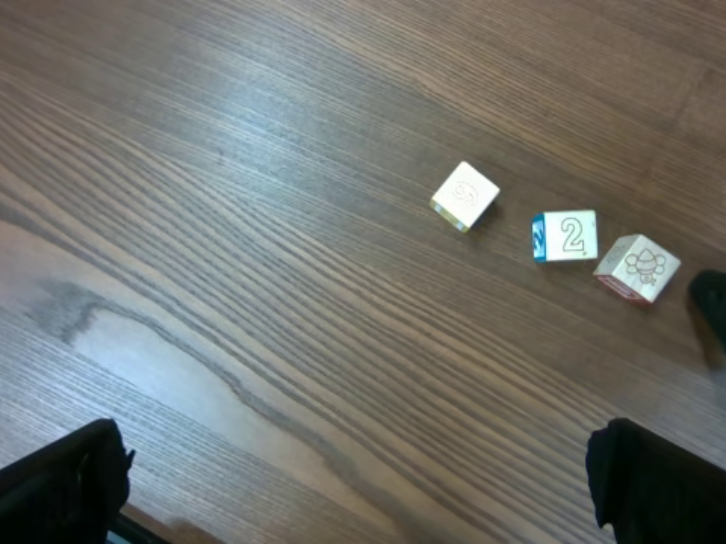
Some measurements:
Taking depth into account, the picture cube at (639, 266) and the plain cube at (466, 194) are 11.0 centimetres apart.
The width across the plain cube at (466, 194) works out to 2.9 centimetres.
